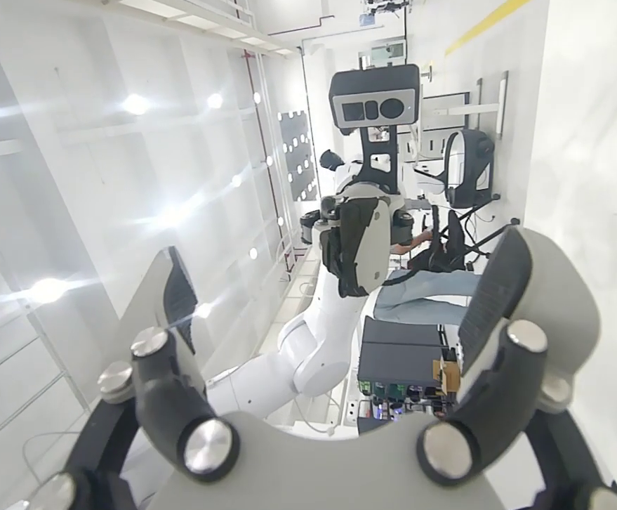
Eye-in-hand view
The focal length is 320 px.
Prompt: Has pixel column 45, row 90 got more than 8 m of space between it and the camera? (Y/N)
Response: N.

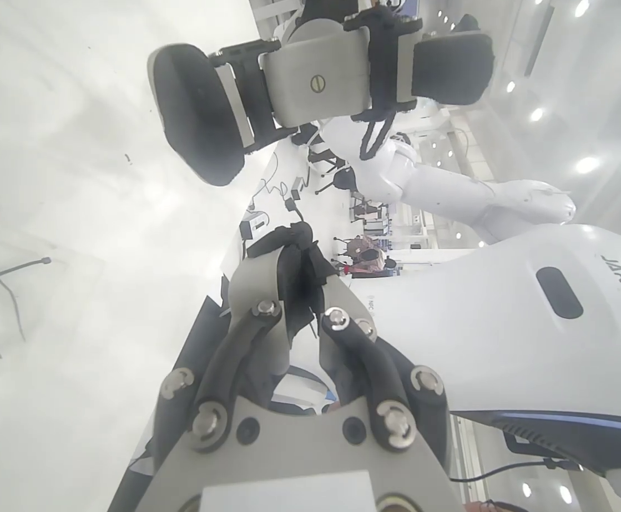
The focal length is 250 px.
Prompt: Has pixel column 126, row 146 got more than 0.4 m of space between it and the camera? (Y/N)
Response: N.

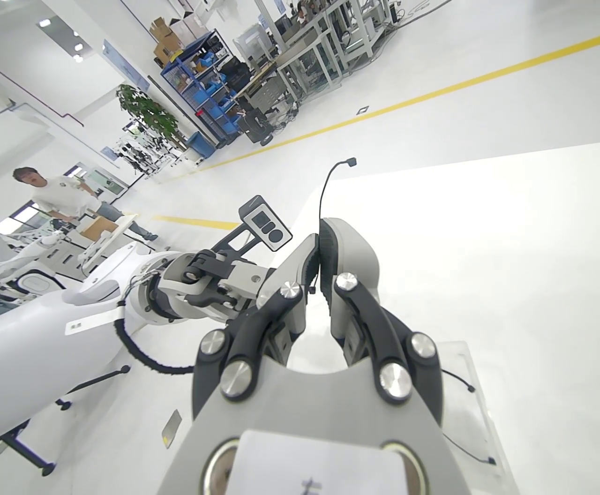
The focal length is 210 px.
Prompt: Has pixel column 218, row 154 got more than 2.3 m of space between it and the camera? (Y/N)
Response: Y.

